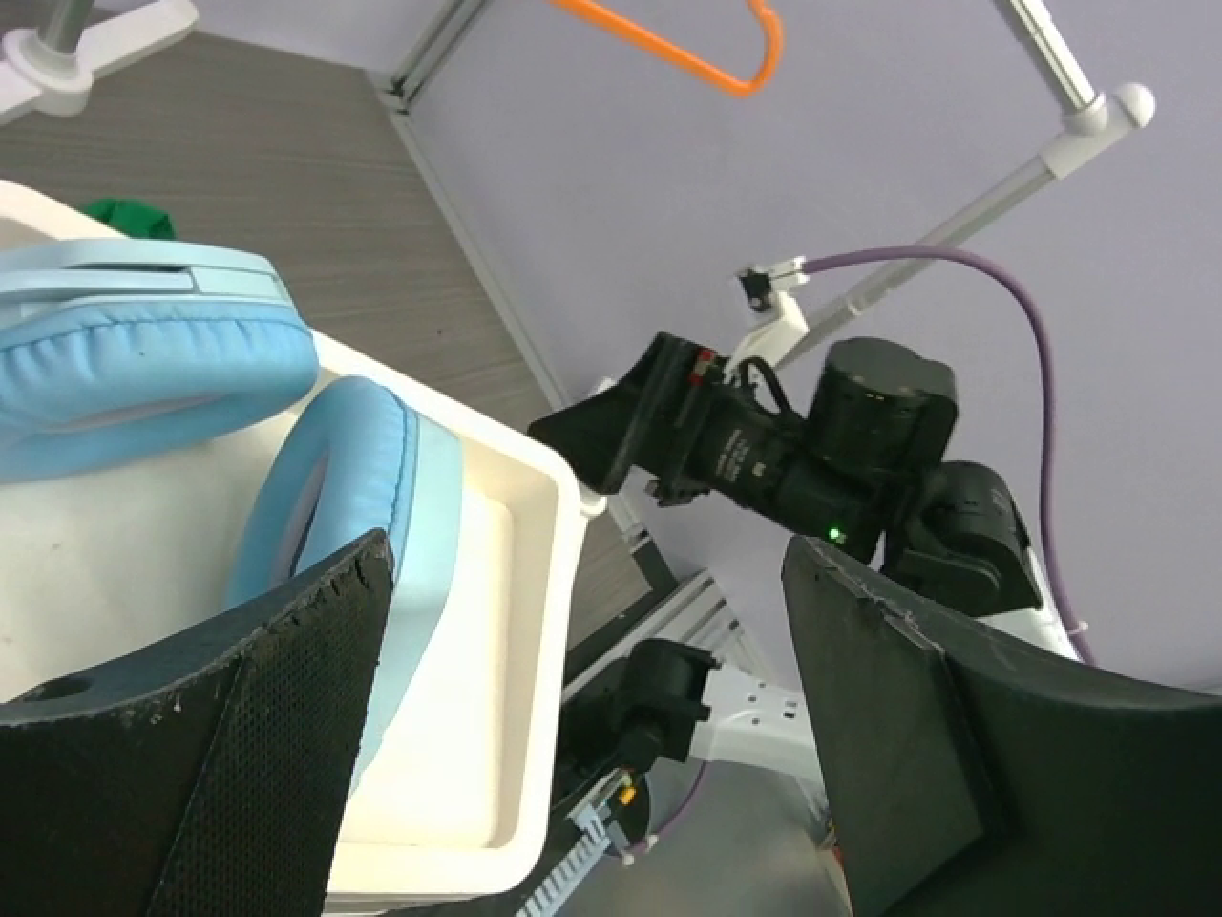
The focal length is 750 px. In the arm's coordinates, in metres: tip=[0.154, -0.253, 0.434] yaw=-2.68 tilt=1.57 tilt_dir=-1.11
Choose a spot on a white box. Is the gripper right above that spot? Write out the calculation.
White box: at (487, 633)
Spot straight below the gripper: (48, 881)
Offset right in the picture ≈ 0.091 m
Offset up in the picture ≈ 0.080 m
Picture right, in the arm's axes = (cos(yaw), sin(yaw)) = (cos(-2.68), sin(-2.68)) = (-0.895, -0.445)
Picture up, in the arm's axes = (-sin(yaw), cos(yaw)) = (0.445, -0.895)
Move = offset right × picture right + offset up × picture up = 0.091 × (-0.895, -0.445) + 0.080 × (0.445, -0.895) = (-0.046, -0.112) m
New position = tip + move = (0.154, -0.253) + (-0.046, -0.112) = (0.108, -0.365) m
Length of the move = √((-0.046)² + (-0.112)²) = 0.121 m
Lined up (within 0.02 m)? 0.121 ≥ 0.02, so no
